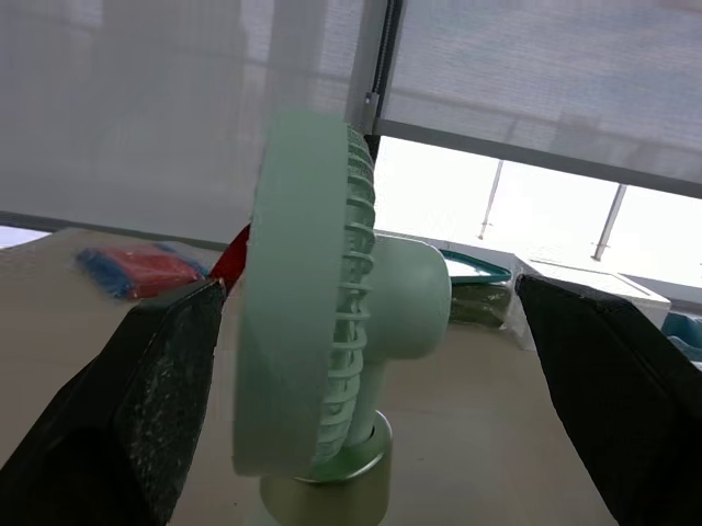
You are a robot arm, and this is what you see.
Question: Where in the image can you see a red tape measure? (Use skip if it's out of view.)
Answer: skip

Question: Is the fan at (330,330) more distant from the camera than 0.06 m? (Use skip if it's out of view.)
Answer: Yes

